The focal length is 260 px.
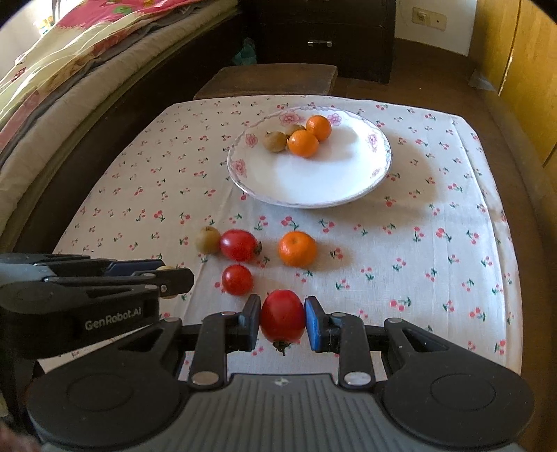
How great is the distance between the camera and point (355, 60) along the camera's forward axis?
2.587ft

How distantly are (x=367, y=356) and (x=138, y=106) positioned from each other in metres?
0.580

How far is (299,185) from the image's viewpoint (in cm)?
28.3

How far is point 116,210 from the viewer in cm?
30.8

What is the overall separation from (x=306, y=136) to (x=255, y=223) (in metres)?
0.120

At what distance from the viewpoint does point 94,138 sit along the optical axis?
13.67 inches

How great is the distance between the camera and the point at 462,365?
53mm

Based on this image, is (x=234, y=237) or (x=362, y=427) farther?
(x=234, y=237)

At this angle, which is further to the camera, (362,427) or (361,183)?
(361,183)

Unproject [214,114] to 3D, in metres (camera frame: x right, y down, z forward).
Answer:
(-0.118, -0.225, 0.410)

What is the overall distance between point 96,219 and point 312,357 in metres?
0.337

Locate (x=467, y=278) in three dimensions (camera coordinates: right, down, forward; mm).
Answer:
(181, 36, 202)

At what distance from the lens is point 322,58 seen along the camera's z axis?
816 mm

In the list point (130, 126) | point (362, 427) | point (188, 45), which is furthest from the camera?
point (188, 45)

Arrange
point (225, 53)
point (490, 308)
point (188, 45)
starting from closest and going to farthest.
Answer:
point (490, 308) < point (188, 45) < point (225, 53)

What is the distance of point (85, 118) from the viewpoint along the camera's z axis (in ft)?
1.078

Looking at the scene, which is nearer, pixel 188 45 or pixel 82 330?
pixel 82 330

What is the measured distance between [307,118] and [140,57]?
407 millimetres

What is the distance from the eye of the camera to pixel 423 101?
77.6cm

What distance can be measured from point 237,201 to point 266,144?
0.083m

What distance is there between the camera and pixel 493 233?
21.1 centimetres

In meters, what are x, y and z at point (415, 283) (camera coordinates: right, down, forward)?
(0.122, 0.038, 0.212)

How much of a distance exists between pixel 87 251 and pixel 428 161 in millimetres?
464
